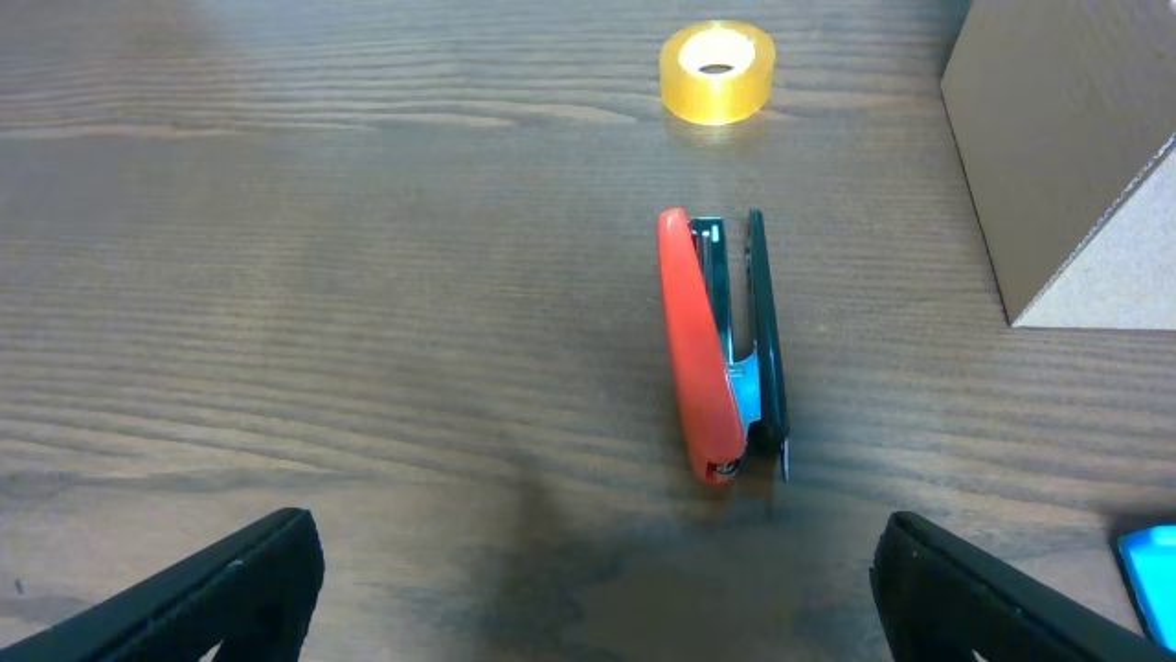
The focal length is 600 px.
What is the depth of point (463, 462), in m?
0.204
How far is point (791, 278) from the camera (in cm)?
22.7
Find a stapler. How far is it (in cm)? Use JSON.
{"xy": [732, 407], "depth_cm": 17.7}
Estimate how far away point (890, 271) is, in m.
0.223
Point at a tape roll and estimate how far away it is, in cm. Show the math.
Position in the image: (721, 52)
Edge pixels: (660, 72), (772, 72)
Apparent size = 772 − 660 = 112 px
Physical size ≈ 5.0 cm
Distance from the camera = focal length × physical size / apparent size = 600 × 5.0 / 112 = 26.8 cm
